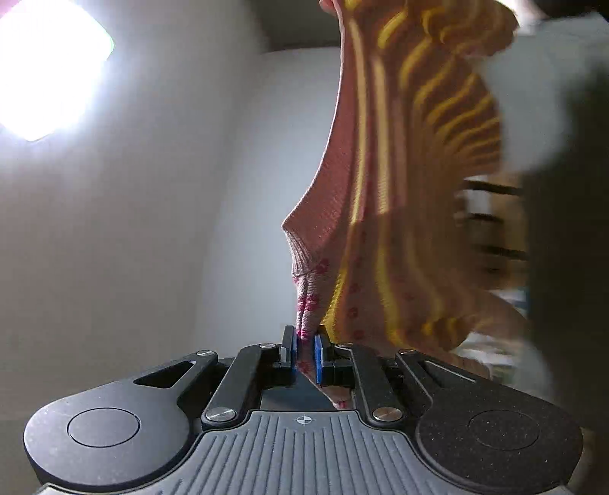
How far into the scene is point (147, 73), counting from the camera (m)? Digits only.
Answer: 0.999
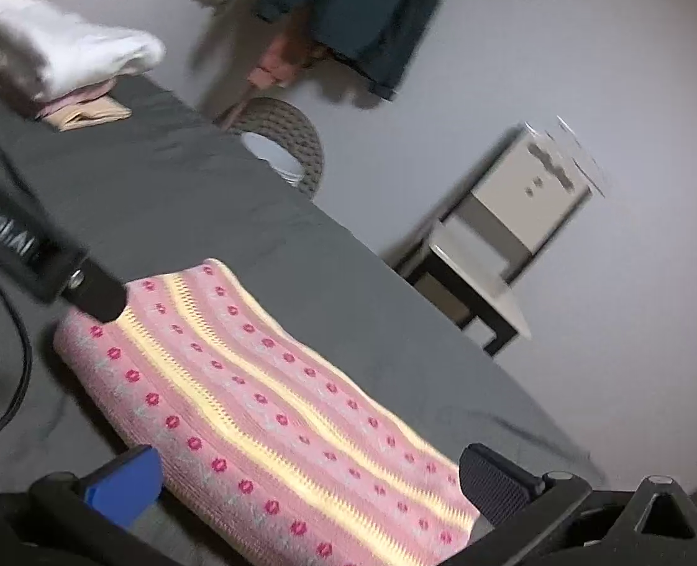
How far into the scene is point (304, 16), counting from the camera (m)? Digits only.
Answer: 1.262
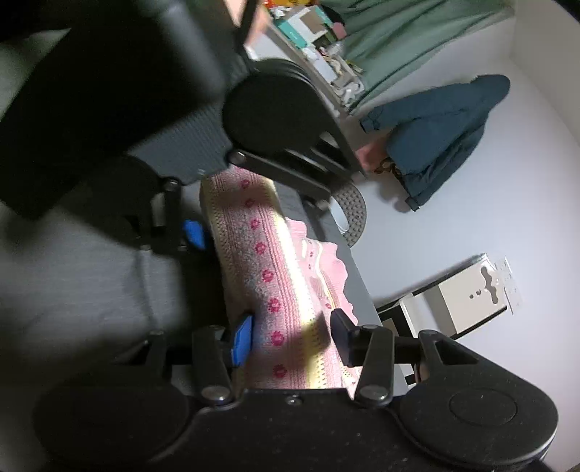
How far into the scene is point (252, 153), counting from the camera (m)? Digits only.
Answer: 0.120
